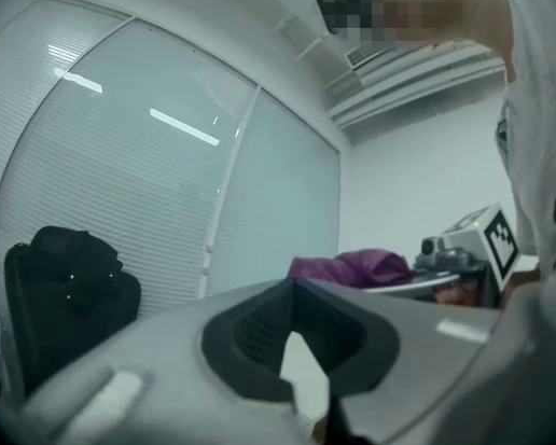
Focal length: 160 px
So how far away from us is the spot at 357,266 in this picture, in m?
about 0.119m

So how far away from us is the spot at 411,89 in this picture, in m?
about 0.960m

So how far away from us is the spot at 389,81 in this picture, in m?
about 0.983m

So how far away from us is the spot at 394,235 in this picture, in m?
about 1.218m

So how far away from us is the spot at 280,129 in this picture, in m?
about 1.127m

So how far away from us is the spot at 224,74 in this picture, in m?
about 0.832m

